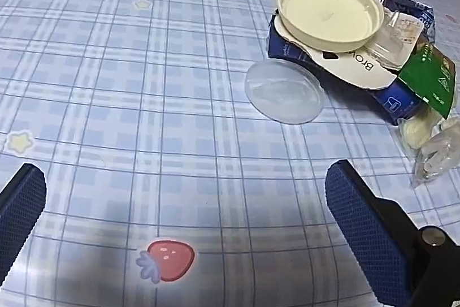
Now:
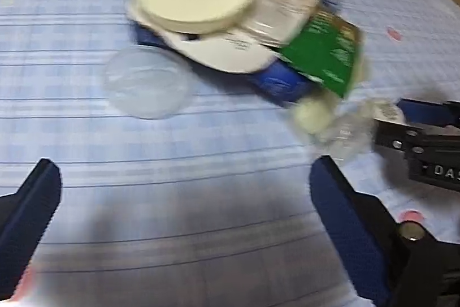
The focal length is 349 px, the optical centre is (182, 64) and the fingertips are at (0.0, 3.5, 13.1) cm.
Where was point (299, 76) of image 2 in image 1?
[414, 97]
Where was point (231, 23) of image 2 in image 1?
[361, 46]
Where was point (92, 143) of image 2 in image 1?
[242, 140]
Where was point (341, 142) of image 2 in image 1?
[439, 156]
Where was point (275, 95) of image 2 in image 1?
[390, 112]
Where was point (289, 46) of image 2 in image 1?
[403, 70]
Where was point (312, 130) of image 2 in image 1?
[415, 145]
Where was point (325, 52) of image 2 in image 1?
[432, 79]
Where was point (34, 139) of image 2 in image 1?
[188, 133]
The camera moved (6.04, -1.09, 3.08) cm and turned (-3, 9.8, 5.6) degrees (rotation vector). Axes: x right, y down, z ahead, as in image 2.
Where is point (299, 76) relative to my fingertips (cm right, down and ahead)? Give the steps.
In image 1: (414, 97)
Lens distortion: too large to triangulate
Estimated depth ~ 22.9 cm
Right of the camera ~ 8.0 cm
Down from the camera ~ 0.8 cm
From the fingertips = (right, down, depth) - fingertips = (8.0, 0.8, 22.9) - (0.0, 3.5, 13.1) = (8.0, -2.7, 9.8) cm
If I closed now, would that point be between the fingertips? no
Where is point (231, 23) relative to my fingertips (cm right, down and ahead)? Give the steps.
In image 1: (361, 46)
Lens distortion: too large to triangulate
Estimated depth ~ 24.5 cm
Right of the camera = (x - centre x) * depth / focal length = (231 - 182) * 24.5 / 349 = 3.4 cm
Down from the camera = (y - centre y) * depth / focal length = (23 - 64) * 24.5 / 349 = -2.9 cm
From the fingertips = (right, down, depth) - fingertips = (3.4, -2.9, 24.5) - (0.0, 3.5, 13.1) = (3.4, -6.4, 11.4) cm
If I closed now, would that point be between the fingertips? no
